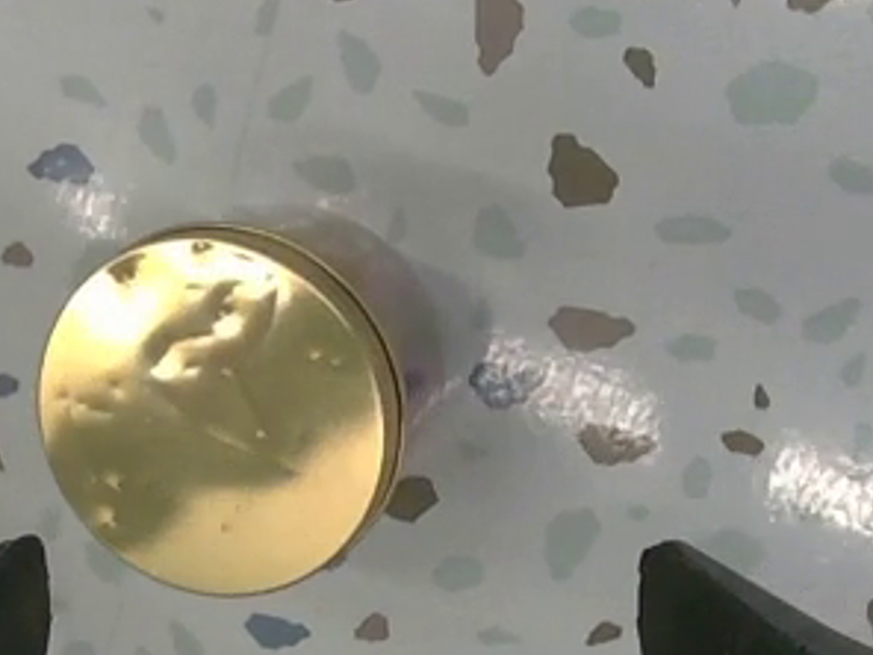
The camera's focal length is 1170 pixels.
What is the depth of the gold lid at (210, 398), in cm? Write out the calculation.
Real size ≈ 8.0 cm
Endpoints: (107, 265), (335, 559)
Size in pixels = √((335 − 107)² + (559 − 265)²) = 372 px
Depth = focal length × real size / size in pixels = 1170 × 8.0 / 372 = 25.2 cm
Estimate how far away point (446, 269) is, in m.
0.298
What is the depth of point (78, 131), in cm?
31.6
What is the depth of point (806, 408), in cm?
28.3
